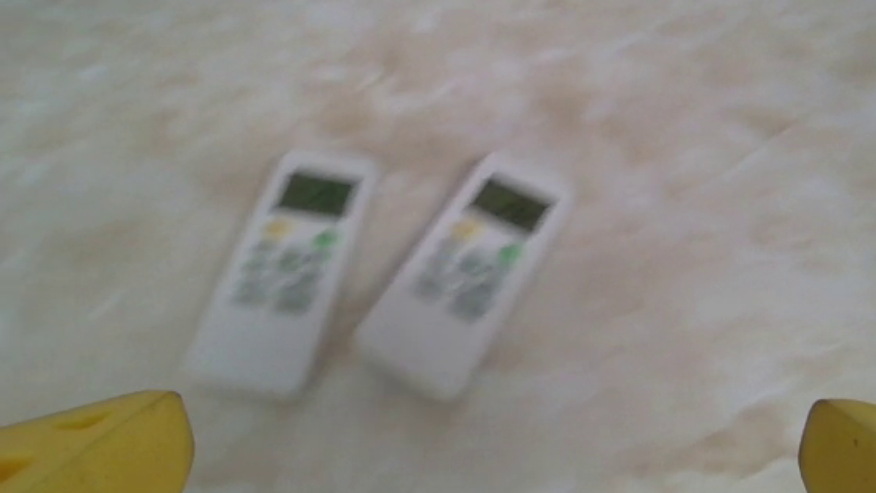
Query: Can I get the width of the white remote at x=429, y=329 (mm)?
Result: Approximately 56 mm.
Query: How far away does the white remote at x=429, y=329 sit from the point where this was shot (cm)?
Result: It's about 29.2 cm away.
